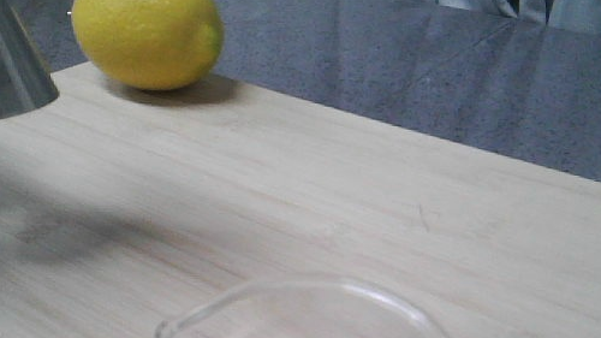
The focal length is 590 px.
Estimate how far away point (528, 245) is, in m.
0.221
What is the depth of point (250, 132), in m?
0.296
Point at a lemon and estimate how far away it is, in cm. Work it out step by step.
Position in the image: (149, 28)
Edges: (75, 31), (222, 31)
Span in pixels = 222 - 75 = 147 px
True span ≈ 7.7 cm
Depth = focal length * true span / span in pixels = 590 * 7.7 / 147 = 30.9 cm
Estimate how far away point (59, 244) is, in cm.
21.5
